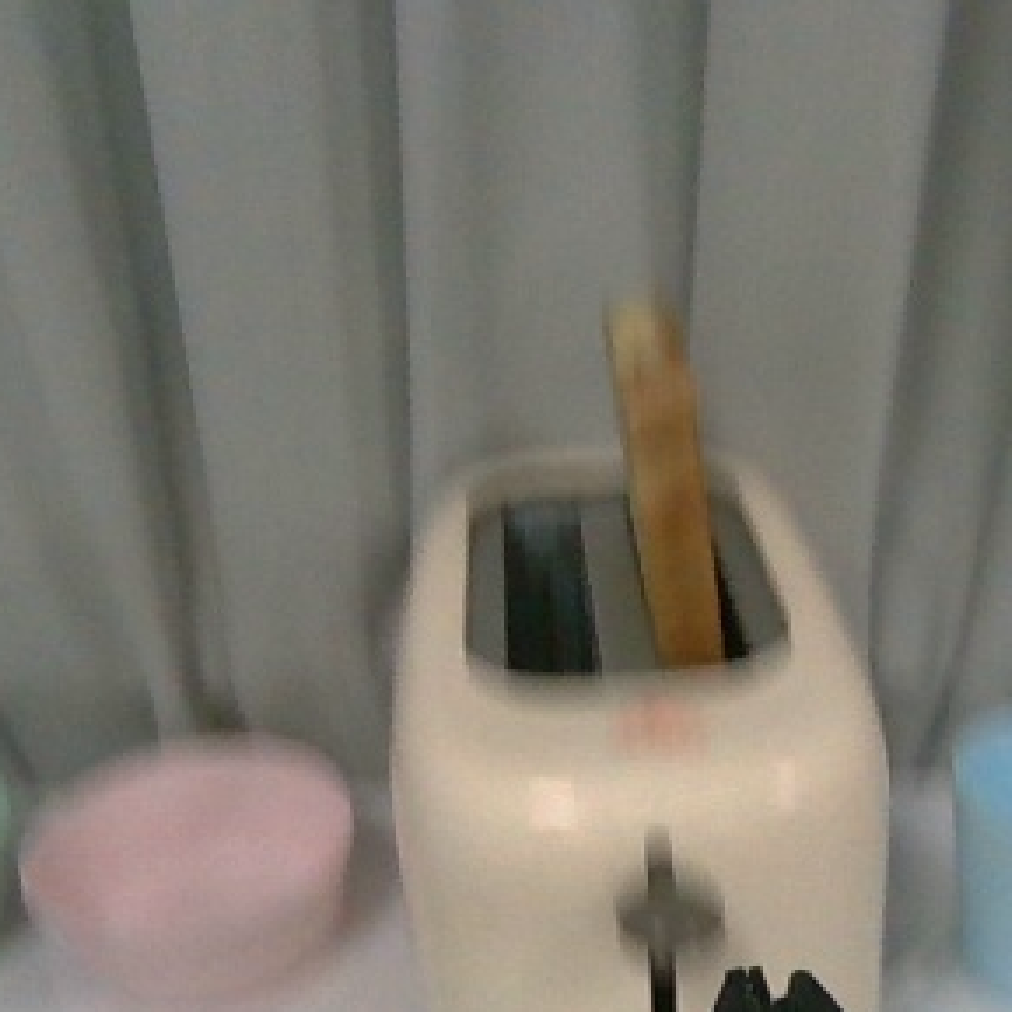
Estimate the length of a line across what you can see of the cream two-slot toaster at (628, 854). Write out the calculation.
True span ≈ 12.2 cm
Opposite edges: (400, 854), (884, 854)
Apparent span = 884 - 400 = 484 px
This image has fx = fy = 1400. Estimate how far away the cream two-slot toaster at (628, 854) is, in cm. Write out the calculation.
Distance from the camera = focal length × true span / apparent span = 1400 × 12.2 / 484 = 35.3 cm
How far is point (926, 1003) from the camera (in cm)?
49.4
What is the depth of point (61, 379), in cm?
47.7
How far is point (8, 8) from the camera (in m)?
0.414
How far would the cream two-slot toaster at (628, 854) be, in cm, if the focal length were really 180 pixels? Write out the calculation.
Distance from the camera = focal length × true span / apparent span = 180 × 12.2 / 484 = 4.5 cm
